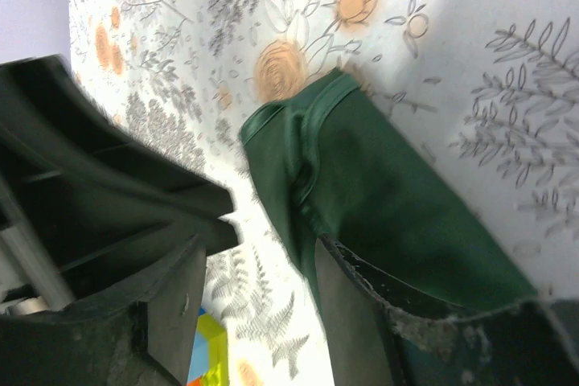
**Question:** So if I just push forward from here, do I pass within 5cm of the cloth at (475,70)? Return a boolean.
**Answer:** false

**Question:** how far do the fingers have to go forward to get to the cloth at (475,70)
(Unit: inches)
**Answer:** about 1.0in

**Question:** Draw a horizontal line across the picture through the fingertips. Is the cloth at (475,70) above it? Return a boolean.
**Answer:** true

